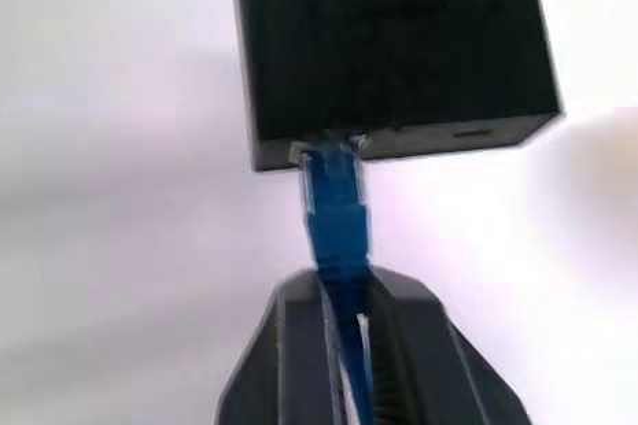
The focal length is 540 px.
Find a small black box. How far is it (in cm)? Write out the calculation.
Position in the image: (398, 37)
Edges: (245, 51), (543, 22)
Size in pixels = √((543 − 245)² + (51 − 22)²) = 299 px
Physical size ≈ 5.0 cm
Distance from the camera = focal length × physical size ÷ size in pixels = 540 × 5.0 ÷ 299 = 9.0 cm
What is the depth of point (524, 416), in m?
0.07
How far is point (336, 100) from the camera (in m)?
0.09
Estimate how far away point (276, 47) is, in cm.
8.8
